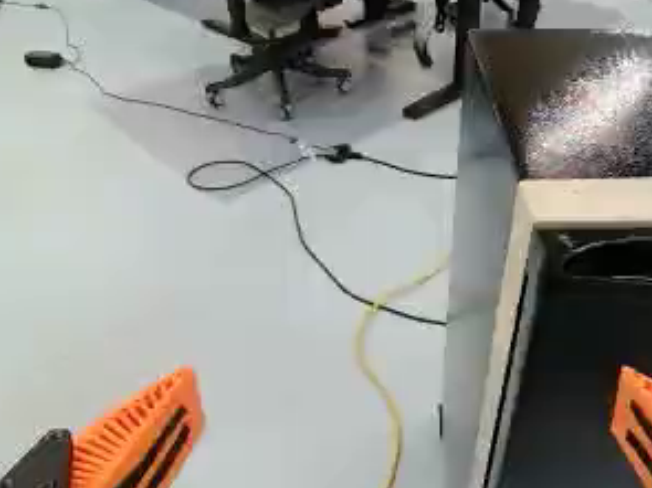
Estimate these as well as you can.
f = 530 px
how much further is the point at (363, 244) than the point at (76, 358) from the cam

0.25 metres.

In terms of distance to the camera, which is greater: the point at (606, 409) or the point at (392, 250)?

The point at (392, 250).

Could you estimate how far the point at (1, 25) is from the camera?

3.59 metres.

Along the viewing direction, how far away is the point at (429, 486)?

0.98 metres.

